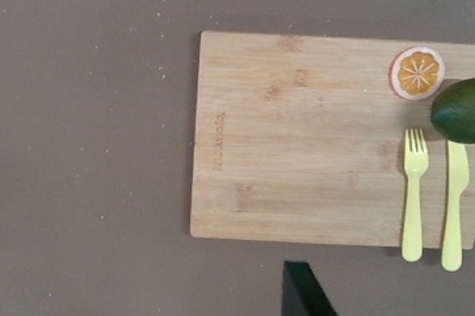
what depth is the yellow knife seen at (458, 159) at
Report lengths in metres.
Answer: 0.554 metres
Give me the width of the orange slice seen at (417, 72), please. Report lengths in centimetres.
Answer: 5.7 centimetres
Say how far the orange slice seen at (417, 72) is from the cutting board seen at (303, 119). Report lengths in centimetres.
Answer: 12.9 centimetres
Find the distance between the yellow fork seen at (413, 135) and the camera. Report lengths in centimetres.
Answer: 55.2 centimetres
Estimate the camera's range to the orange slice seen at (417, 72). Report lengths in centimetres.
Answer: 53.7 centimetres
